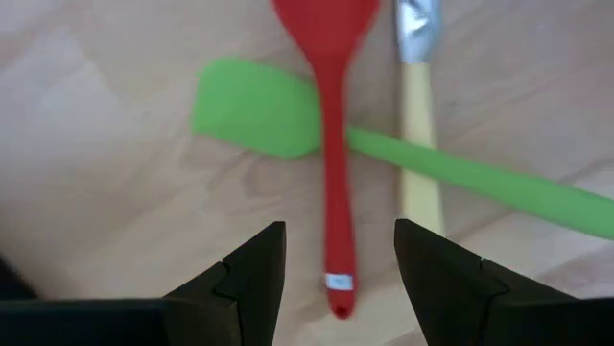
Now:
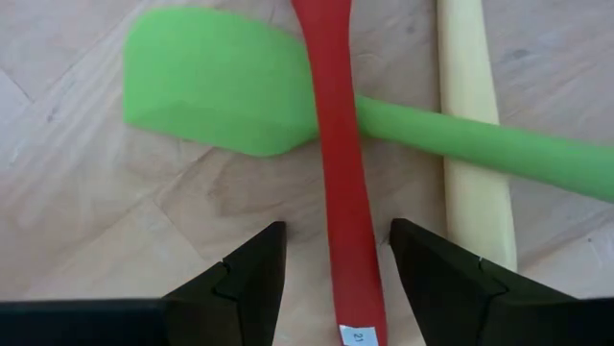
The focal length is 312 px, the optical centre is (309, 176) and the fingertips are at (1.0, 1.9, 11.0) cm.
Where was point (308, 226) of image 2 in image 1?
[308, 206]
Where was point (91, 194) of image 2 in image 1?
[162, 174]
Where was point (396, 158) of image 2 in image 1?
[370, 164]
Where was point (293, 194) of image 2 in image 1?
[299, 184]
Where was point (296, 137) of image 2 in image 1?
[305, 148]
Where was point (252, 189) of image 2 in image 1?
[273, 178]
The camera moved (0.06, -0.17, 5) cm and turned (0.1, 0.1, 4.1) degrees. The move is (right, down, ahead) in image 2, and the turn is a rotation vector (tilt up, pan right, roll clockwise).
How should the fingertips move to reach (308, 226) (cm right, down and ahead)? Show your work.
Same point in image 1: (308, 206)
Lens distortion: small
With the camera's turn undone = (308, 206) rotated by (-0.1, -0.1, -4.1) degrees = (310, 207)
Parallax in y = 207 - 226 = -19 px
Pixels from centre = 207 - 176 = 31 px
Depth = (focal length * move down - pixels from centre * move ahead) / parallax = (312 * (-0.17) - 31 * 5) / (-19) = (-53.04 - 155) / (-19) = -208.04 / (-19) = 10.9 cm
Right of the camera = (x - centre x) * depth / focal length = (308 - 309) * 10.9 / 312 = 0.0 cm
Down from the camera = (y - centre y) * depth / focal length = (226 - 176) * 10.9 / 312 = 1.7 cm
Offset = (right, down, depth) - fingertips = (0.0, 1.7, 10.9) - (1.0, 1.9, 11.0) = (-1.0, -0.2, -0.1) cm
Between the fingers? yes
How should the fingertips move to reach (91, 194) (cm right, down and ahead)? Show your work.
Same point in image 1: (162, 174)
Lens distortion: small
With the camera's turn undone = (162, 174) rotated by (-0.1, -0.1, -4.1) degrees = (162, 185)
Parallax in x = 162 - 91 = 71 px
Pixels from centre = 162 - 309 = -147 px
Depth = (focal length * move right - pixels from centre * move ahead) / parallax = (312 * 0.06 - (-147) * 5) / 71 = (18.72 - (-735)) / 71 = 753.72 / 71 = 10.6 cm
Right of the camera = (x - centre x) * depth / focal length = (91 - 309) * 10.6 / 312 = -7.4 cm
Down from the camera = (y - centre y) * depth / focal length = (194 - 176) * 10.6 / 312 = 0.6 cm
Offset = (right, down, depth) - fingertips = (-7.4, 0.6, 10.6) - (1.0, 1.9, 11.0) = (-8.4, -1.3, -0.4) cm
Between the fingers? no
